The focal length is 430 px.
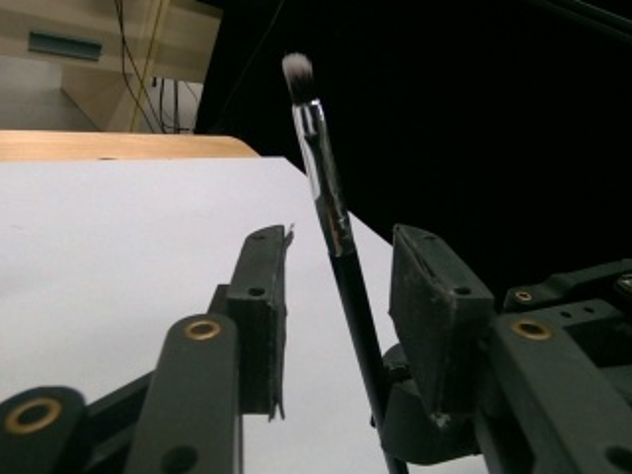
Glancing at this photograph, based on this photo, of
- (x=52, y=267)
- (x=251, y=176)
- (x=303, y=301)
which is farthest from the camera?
(x=251, y=176)

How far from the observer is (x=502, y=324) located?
0.073 meters

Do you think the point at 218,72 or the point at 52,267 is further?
the point at 218,72

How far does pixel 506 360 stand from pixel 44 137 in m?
0.523

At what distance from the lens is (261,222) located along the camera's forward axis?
1.521 feet

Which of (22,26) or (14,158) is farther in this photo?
(22,26)

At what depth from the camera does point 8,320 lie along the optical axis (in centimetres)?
24.5

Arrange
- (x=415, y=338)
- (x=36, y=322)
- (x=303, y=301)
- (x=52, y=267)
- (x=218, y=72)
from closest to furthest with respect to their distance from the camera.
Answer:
(x=415, y=338)
(x=36, y=322)
(x=52, y=267)
(x=303, y=301)
(x=218, y=72)

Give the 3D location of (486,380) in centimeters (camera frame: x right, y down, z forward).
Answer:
(2.9, 2.4, 7.4)

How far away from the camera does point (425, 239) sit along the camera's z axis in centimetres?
9.7

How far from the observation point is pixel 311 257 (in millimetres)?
450

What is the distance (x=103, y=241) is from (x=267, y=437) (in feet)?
0.651

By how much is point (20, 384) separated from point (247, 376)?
0.212 metres

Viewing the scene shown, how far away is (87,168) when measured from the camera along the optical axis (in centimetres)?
40.4

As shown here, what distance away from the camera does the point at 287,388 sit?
0.975ft

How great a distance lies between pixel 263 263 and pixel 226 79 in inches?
58.78

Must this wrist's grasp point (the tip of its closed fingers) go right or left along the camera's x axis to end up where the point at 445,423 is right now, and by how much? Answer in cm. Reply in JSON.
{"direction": "right", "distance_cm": 2.7}

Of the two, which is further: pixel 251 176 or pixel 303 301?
pixel 251 176

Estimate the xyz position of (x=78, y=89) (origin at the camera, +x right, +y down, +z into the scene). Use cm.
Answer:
(-103.1, -63.8, 179.5)

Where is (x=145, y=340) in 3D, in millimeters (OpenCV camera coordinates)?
(-113, 68, 277)

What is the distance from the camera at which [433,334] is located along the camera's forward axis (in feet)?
0.265

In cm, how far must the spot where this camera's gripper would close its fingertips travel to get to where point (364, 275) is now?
35.8

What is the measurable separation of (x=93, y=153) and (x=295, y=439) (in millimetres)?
383

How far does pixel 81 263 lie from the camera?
307mm

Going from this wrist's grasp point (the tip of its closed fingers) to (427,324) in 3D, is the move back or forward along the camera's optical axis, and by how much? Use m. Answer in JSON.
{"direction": "back", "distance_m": 0.031}

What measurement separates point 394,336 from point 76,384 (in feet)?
0.867

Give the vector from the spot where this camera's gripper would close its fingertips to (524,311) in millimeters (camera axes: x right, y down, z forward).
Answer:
(67, 18, 36)
